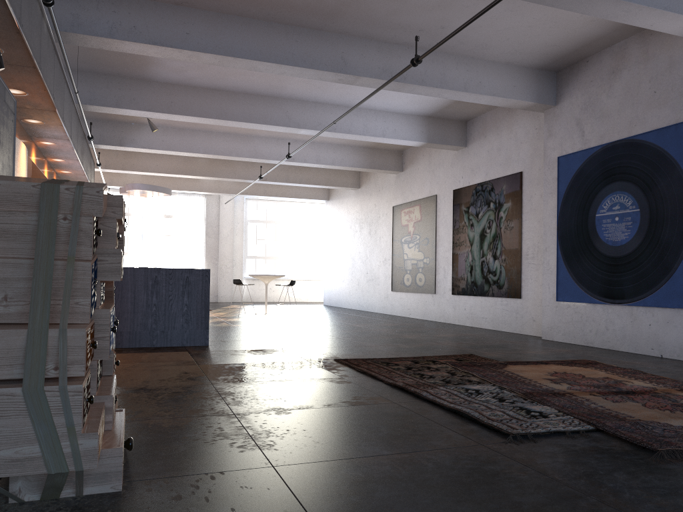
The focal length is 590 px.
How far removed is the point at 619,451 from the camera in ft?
9.85

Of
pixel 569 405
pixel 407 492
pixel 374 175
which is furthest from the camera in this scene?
pixel 374 175

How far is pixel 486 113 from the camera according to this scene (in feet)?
35.7

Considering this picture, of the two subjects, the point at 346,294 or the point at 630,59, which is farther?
the point at 346,294

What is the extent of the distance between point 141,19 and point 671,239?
257 inches

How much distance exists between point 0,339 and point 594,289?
23.9ft

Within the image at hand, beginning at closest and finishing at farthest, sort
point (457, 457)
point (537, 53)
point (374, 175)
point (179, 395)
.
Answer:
point (457, 457) < point (179, 395) < point (537, 53) < point (374, 175)

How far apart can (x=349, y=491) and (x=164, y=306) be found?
542 cm

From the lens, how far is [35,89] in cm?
593

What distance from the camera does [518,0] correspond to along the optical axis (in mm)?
6526

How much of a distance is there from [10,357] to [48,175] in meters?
8.85

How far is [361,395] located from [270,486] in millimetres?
1958

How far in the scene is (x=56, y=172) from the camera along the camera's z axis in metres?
10.7

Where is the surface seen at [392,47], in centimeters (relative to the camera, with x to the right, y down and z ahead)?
(34, -291, 776)

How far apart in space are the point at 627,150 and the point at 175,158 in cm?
1122

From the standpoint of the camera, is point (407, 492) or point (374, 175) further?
point (374, 175)

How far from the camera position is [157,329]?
7174 millimetres

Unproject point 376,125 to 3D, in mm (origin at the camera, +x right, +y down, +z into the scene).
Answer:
(178, -2633, 10799)

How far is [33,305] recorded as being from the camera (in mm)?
2126

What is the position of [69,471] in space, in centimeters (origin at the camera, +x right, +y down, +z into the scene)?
(-104, 71, 206)

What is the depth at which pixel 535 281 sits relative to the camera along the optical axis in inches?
372

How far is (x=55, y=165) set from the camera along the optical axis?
995 centimetres
